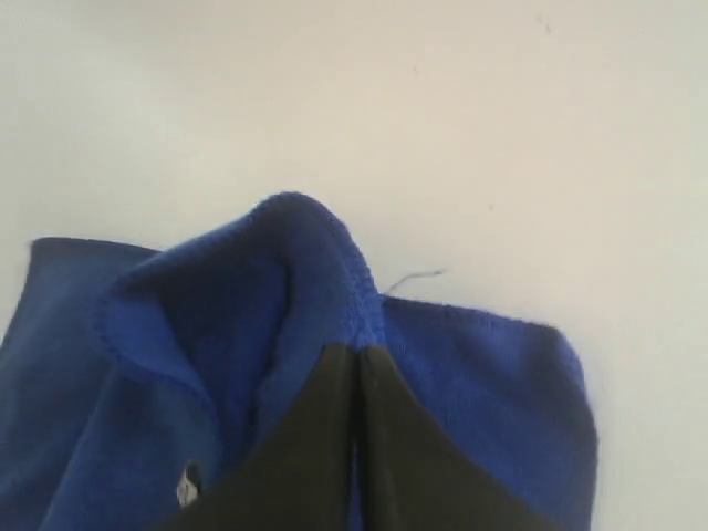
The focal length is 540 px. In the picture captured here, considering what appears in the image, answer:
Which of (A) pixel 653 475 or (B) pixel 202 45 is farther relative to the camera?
(B) pixel 202 45

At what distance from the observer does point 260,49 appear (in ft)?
0.994

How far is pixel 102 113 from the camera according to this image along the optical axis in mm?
323

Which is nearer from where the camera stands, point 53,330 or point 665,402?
point 665,402

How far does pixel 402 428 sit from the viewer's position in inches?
3.25

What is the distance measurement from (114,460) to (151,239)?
109 millimetres

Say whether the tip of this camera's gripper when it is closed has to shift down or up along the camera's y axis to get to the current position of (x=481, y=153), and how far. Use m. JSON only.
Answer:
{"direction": "up", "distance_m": 0.072}

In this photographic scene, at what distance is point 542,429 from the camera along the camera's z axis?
208 millimetres

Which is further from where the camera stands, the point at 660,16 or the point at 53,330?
the point at 53,330

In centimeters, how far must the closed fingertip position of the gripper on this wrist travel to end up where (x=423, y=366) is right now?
11.0

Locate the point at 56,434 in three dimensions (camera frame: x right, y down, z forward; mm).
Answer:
(-137, 89, 255)

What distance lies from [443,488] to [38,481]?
25.0 centimetres

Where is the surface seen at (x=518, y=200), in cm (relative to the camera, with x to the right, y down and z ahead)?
(7.2, -1.8, 23.7)

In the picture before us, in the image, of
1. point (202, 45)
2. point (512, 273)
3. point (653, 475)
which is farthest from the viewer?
point (202, 45)

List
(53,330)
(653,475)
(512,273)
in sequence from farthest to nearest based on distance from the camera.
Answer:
(53,330) → (512,273) → (653,475)

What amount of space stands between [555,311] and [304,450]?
0.169 metres

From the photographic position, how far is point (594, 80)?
0.242 m

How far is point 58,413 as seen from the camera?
0.260 meters

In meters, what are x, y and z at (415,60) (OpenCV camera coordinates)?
(0.031, -0.090, 0.272)

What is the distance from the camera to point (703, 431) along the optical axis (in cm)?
19.6

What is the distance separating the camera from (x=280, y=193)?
0.272 metres

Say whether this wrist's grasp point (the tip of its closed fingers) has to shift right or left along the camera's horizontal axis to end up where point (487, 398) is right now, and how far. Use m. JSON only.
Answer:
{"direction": "right", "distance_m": 0.053}

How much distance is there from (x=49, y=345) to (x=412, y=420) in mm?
248

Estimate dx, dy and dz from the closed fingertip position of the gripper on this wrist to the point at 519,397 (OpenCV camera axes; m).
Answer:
(0.065, 0.029, 0.093)

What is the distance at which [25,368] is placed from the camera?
0.896 feet

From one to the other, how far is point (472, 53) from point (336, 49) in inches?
2.81

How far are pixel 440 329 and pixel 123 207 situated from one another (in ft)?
0.603
